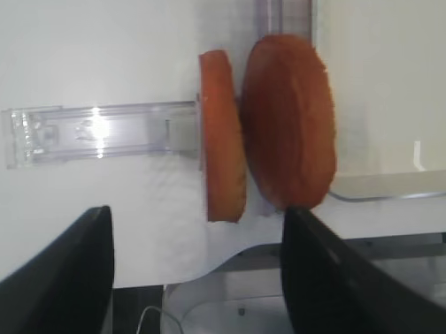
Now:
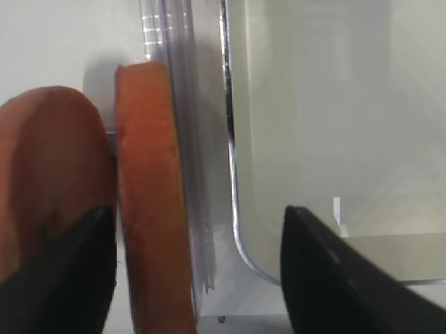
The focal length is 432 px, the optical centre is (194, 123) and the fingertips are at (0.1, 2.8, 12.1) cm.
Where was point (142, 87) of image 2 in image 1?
[298, 45]
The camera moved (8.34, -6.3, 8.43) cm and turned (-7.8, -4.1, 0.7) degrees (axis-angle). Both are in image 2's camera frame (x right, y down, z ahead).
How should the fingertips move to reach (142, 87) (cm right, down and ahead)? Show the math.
Match in image 1: (298, 45)
Lens distortion: small
With the camera's turn undone = (298, 45) rotated by (7.8, 4.1, -0.7) degrees = (334, -22)
Disparity in x = 334 - 142 = 192 px
Pixels from centre = 334 - 194 = 140 px
Depth = (focal length * move right - pixels from centre * move ahead) / disparity = (432 * 8.34 - 140 * 8.43) / 192 = (3602.88 - 1180.2) / 192 = 2422.68 / 192 = 12.6 cm
Right of the camera = (x - centre x) * depth / focal length = (142 - 194) * 12.6 / 432 = -1.5 cm
Down from the camera = (y - centre y) * depth / focal length = (87 - 123) * 12.6 / 432 = -1.0 cm
Offset = (right, down, depth) - fingertips = (-1.5, -1.0, 12.6) - (0.1, 2.8, 12.1) = (-1.6, -3.8, 0.5) cm
Would the fingertips close on that exact spot? no
